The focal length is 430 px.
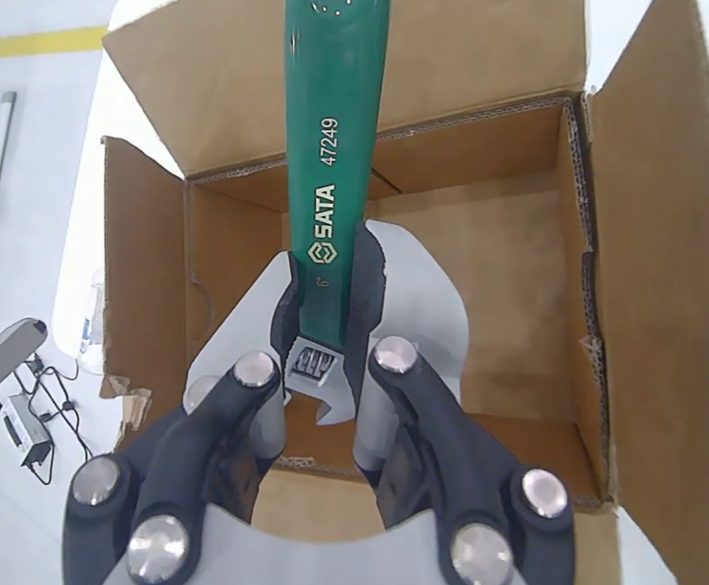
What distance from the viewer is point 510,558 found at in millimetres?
60

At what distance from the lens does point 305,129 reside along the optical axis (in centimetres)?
10.4

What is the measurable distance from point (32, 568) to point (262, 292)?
223.8 centimetres

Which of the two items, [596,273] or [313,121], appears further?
[596,273]

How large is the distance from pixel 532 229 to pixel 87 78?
1772 mm

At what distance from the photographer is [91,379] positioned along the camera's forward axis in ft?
4.848

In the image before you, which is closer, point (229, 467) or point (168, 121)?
point (229, 467)

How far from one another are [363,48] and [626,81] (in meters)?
0.153

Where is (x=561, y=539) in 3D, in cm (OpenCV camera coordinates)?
(3.1, 3.8, 6.7)

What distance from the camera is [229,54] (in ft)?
0.870

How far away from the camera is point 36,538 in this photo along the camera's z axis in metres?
1.600

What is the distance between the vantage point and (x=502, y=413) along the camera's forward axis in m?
0.404

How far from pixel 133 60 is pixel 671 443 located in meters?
0.373

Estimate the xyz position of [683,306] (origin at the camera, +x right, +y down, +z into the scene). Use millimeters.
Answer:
(116, 5, 152)

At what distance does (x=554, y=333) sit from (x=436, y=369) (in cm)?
33.2

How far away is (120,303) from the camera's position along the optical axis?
0.252 m

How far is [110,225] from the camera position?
0.241m

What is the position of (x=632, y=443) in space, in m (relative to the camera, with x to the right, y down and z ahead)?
(0.129, 0.070, 0.204)

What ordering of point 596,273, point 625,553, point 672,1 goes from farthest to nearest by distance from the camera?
point 625,553, point 596,273, point 672,1

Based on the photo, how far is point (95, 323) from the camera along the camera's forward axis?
2.057 feet

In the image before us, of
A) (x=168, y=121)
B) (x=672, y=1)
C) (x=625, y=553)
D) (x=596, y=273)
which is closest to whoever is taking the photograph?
(x=672, y=1)

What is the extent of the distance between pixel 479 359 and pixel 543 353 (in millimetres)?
57
